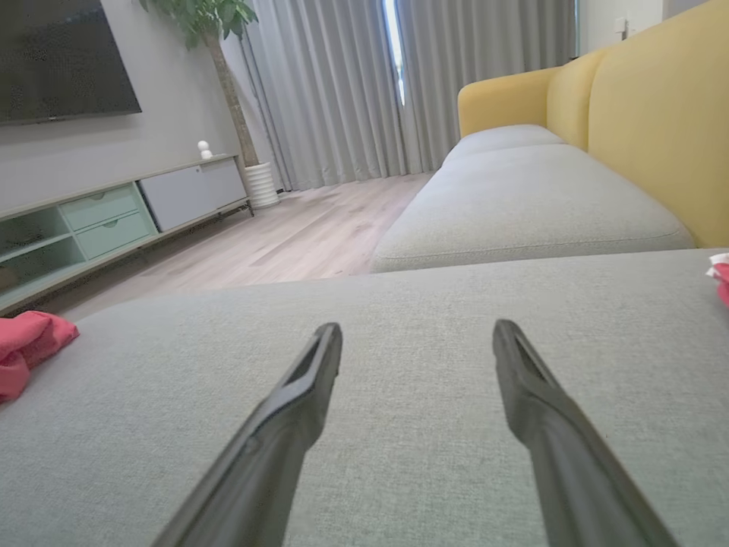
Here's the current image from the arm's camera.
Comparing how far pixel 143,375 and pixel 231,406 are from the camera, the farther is pixel 143,375.
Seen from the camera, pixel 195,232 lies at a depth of 3.11 m.
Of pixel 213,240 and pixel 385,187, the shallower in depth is pixel 213,240.
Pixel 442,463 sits 0.20 m from the camera.
